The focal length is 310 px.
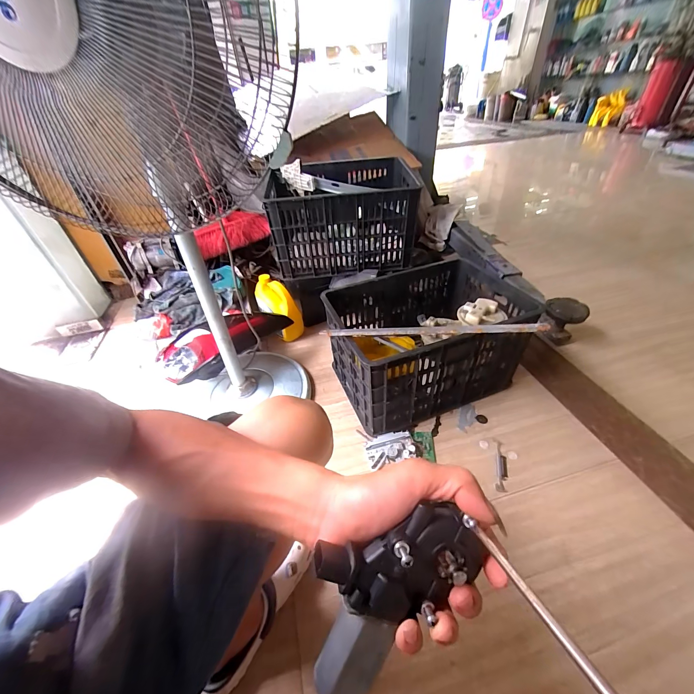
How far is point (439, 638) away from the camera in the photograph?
0.188 m

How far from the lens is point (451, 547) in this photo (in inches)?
8.04

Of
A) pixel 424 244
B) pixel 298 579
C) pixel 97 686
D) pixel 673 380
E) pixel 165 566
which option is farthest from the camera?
pixel 424 244

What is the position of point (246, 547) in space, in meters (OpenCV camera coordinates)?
(-0.109, 0.218, 0.332)

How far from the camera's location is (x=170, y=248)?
108.8cm

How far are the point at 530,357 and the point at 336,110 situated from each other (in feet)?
4.630

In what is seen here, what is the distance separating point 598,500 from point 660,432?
0.974 ft

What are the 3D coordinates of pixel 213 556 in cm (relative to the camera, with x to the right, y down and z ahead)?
(-14.2, 22.2, 32.4)

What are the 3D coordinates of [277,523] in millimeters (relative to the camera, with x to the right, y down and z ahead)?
(-54, 136, 235)

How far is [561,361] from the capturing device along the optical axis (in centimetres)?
97.3

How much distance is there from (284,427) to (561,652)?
1.980 feet

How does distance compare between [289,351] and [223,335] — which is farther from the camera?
[289,351]

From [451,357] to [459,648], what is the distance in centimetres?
52.5

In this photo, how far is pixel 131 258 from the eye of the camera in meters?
1.099

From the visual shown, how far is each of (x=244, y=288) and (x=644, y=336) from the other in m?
1.411

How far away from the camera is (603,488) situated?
67.6 cm

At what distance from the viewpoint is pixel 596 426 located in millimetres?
810

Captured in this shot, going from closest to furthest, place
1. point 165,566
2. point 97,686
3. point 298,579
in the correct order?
point 97,686, point 165,566, point 298,579

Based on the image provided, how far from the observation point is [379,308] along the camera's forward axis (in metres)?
0.988

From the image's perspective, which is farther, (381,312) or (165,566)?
(381,312)

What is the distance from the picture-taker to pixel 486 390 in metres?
0.881

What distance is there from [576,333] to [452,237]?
84.1cm

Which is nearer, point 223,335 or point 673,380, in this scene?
point 223,335
